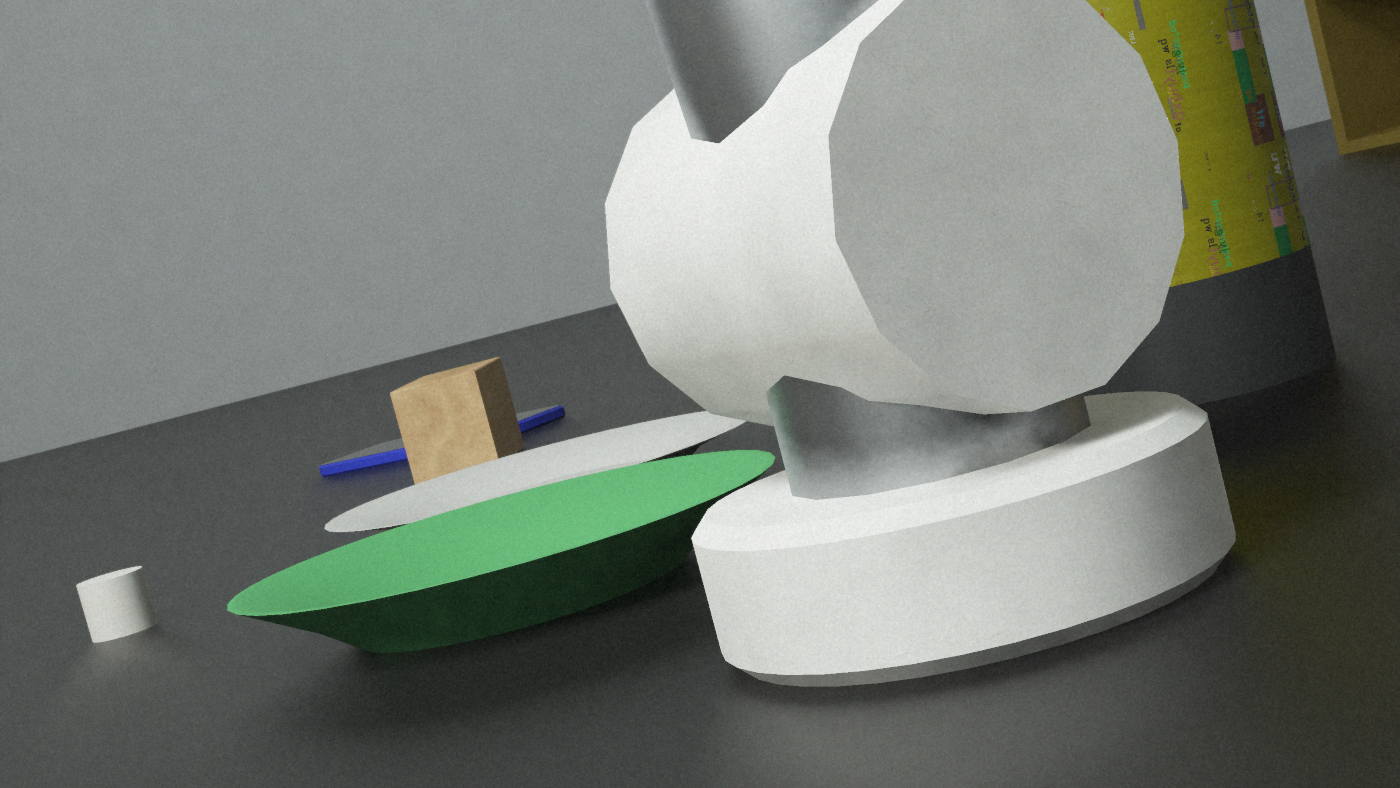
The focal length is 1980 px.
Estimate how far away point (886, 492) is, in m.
0.414
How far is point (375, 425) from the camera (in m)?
1.716
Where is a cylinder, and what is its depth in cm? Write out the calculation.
Pixel: (117, 604)
Edge pixels: (85, 613), (149, 595)
Size in pixels = sqrt((149 - 85)^2 + (613 - 595)^2) = 66 px
True size ≈ 2.5 cm
Depth = focal length * true size / size in pixels = 1980 * 2.5 / 66 = 75.0 cm
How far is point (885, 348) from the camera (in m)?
0.386
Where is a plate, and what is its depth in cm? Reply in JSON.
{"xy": [501, 545], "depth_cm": 67.9}
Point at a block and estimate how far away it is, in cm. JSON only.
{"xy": [457, 419], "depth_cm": 104.1}
